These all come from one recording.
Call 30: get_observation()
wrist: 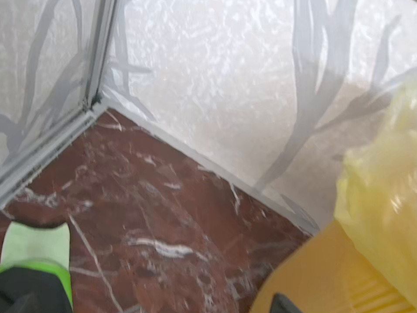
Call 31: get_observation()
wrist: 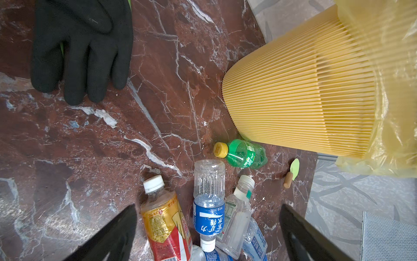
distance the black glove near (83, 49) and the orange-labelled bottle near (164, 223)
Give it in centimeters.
About 24.6 cm, straight-line.
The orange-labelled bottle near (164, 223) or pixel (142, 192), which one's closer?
The orange-labelled bottle near (164, 223) is in front.
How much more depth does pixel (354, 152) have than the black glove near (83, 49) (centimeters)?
Approximately 3.7 cm.
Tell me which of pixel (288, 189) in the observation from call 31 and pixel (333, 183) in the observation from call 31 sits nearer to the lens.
Pixel (288, 189) in the observation from call 31, by the look of it.
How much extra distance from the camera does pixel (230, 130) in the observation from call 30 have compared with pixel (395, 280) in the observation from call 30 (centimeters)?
Just about 35.5 cm.
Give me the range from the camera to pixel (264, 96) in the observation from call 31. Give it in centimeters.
That's 27.7 cm.
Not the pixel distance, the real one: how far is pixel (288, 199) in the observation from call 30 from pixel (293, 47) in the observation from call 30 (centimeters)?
28.1 cm or so.
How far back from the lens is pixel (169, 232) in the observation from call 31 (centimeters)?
Maybe 21.6 cm.
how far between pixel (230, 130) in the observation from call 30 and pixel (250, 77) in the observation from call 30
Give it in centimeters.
About 10.6 cm.
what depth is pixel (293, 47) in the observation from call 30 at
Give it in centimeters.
I'd say 46.1 cm.
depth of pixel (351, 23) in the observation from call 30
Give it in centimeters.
It's roughly 42.2 cm from the lens.
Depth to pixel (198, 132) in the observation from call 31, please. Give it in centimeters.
It's about 32.0 cm away.
